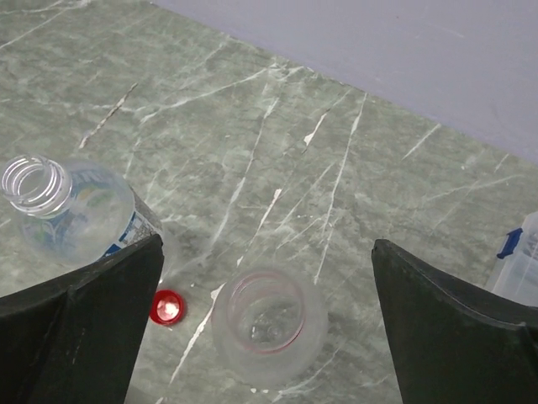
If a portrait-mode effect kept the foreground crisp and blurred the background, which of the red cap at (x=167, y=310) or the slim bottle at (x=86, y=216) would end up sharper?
The slim bottle
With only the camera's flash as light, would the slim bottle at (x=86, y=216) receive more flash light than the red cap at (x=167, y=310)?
Yes
